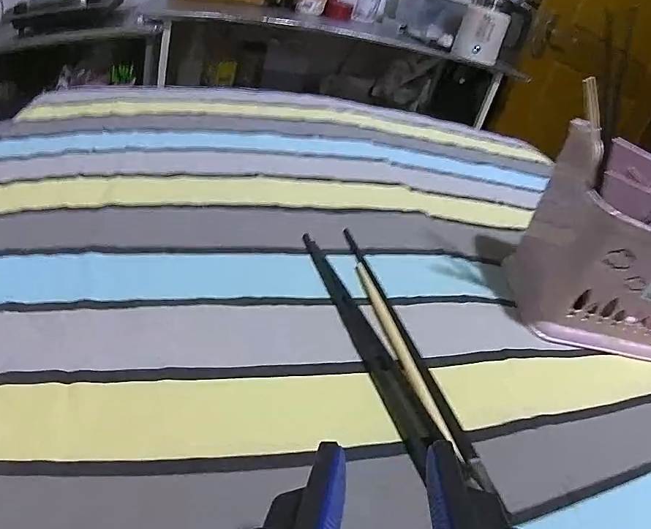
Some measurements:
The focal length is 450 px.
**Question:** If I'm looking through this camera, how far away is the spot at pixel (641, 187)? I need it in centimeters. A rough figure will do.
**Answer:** roughly 27cm

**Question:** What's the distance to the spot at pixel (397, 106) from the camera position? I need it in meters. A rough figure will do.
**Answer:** roughly 1.62m

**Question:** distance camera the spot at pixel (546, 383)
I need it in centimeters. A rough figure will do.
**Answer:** roughly 26cm

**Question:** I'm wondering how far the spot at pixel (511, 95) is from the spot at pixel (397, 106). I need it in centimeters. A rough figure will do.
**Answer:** roughly 42cm

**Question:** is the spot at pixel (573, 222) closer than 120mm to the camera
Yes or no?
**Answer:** no

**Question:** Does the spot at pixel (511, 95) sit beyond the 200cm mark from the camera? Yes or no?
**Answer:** no

